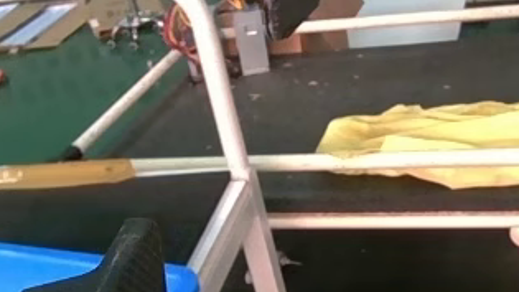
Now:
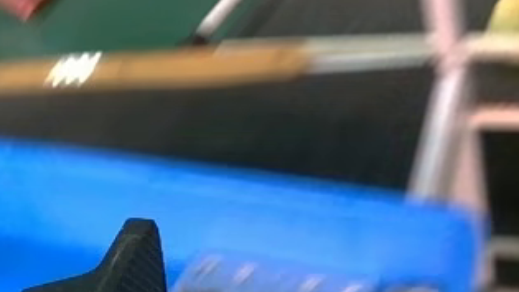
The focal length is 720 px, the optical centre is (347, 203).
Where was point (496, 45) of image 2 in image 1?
[316, 163]
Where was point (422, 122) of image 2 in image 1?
[207, 220]
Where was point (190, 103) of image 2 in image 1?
[30, 205]
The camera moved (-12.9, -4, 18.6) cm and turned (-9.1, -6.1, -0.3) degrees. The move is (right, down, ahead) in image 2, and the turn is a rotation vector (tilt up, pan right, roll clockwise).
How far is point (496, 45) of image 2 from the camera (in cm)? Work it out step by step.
Match in image 1: (316, 163)
Lens distortion: small
With the camera's turn undone = (316, 163) rotated by (9.1, 6.1, 0.3) degrees = (394, 46)
Shift in x = 394 − 496 = -102 px
Pixels from centre = 394 − 347 = 47 px
Depth = (focal length × move right − pixels from centre × move ahead) ÷ shift = (720 × (-12.9) − 47 × 18.6) ÷ (-102) = (-9288 − 874.2) ÷ (-102) = -10162.2 ÷ (-102) = 99.6 cm
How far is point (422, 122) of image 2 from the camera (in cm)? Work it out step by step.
Match in image 1: (207, 220)
Lens distortion: small
With the camera's turn undone = (207, 220) rotated by (9.1, 6.1, 0.3) degrees = (285, 105)
Shift in x = 285 − 422 = -137 px
Pixels from centre = 285 − 347 = -62 px
Depth = (focal length × move right − pixels from centre × move ahead) ÷ shift = (720 × (-12.9) − (-62) × 18.6) ÷ (-137) = (-9288 − (-1153.2)) ÷ (-137) = -8134.8 ÷ (-137) = 59.4 cm
